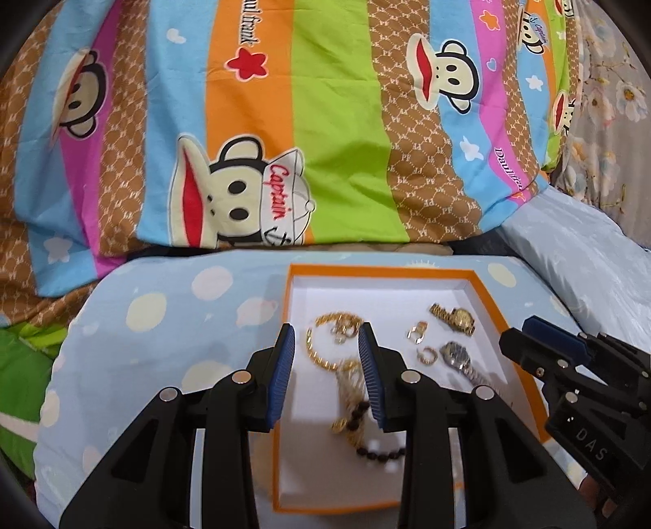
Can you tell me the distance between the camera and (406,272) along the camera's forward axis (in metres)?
0.25

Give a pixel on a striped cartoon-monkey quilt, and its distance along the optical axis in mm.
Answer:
(285, 122), 321 mm

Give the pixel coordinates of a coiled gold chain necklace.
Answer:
[326,338]

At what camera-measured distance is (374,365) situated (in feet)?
0.29

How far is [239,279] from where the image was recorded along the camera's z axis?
25.6 centimetres

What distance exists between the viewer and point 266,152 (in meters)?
0.33

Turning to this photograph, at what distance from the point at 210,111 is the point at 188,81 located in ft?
0.21

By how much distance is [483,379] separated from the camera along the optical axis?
17.0cm

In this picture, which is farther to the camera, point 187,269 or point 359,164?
point 359,164

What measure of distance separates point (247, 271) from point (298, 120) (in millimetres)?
232

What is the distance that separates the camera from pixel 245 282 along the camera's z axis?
254 millimetres

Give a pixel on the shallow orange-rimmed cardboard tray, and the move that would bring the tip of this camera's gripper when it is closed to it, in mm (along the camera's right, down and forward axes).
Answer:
(490, 306), offset (172, 9, 86)

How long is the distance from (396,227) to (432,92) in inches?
11.86

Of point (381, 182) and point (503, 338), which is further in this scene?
point (381, 182)

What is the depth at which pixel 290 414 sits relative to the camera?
0.15 m

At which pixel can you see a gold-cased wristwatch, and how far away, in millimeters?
(454, 318), 220 millimeters

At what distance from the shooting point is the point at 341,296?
247 millimetres

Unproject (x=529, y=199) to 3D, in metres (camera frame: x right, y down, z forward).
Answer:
(0.485, -0.154, 0.434)

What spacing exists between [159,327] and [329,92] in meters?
0.39

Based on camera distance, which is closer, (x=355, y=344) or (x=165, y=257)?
(x=355, y=344)

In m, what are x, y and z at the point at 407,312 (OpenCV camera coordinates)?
(0.082, 0.048, 0.237)
